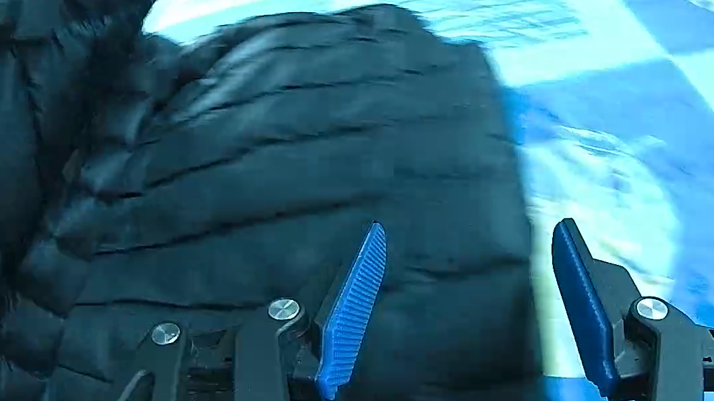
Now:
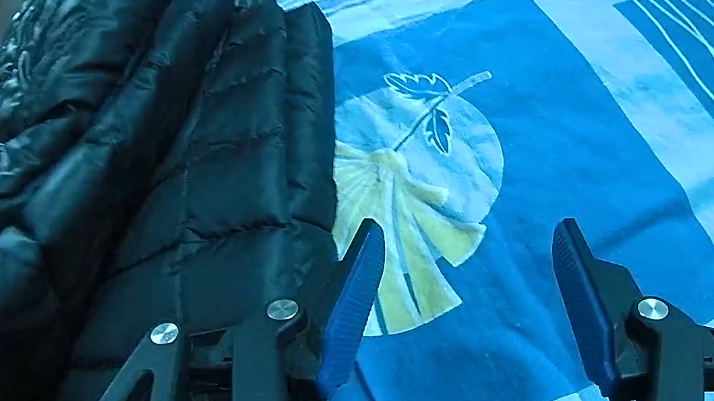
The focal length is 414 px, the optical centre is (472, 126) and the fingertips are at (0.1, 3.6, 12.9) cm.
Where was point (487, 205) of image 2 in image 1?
[669, 260]
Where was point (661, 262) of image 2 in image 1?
out of view
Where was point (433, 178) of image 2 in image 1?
[621, 233]
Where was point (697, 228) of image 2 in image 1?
out of view
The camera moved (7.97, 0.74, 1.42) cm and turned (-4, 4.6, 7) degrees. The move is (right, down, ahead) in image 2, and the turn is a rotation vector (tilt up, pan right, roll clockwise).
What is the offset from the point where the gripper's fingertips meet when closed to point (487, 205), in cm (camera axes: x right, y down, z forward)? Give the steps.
In image 1: (669, 260)
Lens distortion: too large to triangulate
Depth ≈ 17.3 cm
Right of the camera = (x − centre x) × depth / focal length = (487 − 472) × 17.3 / 414 = 0.6 cm
Down from the camera = (y − centre y) × depth / focal length = (205 − 126) × 17.3 / 414 = 3.3 cm
Offset = (right, down, depth) − fingertips = (0.6, 3.3, 17.3) − (0.1, 3.6, 12.9) = (0.5, -0.3, 4.4) cm
Between the fingers? no
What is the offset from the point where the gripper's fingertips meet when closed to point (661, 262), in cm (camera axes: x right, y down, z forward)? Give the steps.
In image 1: out of view, so can't triangulate
Depth ≈ 14.6 cm
Right of the camera ≈ 7.6 cm
Down from the camera ≈ 5.4 cm
Offset = (right, down, depth) − fingertips = (7.6, 5.4, 14.6) − (0.1, 3.6, 12.9) = (7.5, 1.8, 1.7) cm
Between the fingers? no
